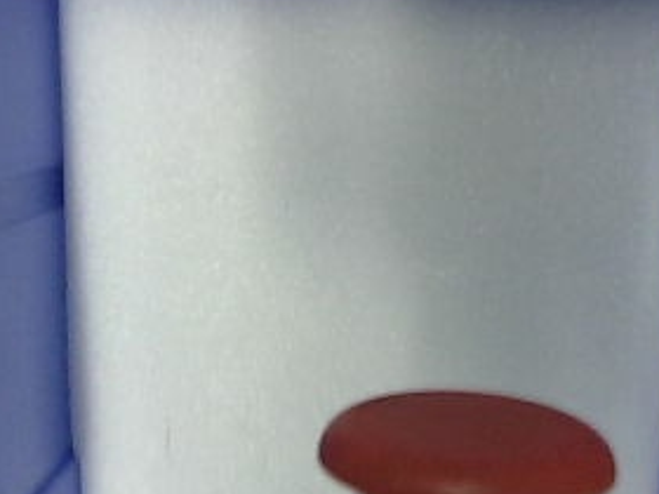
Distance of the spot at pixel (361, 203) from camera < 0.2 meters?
no

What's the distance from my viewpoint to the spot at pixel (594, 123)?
0.302 meters

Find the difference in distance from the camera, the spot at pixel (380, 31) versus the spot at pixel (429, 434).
0.144 meters

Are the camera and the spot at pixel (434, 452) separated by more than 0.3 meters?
no

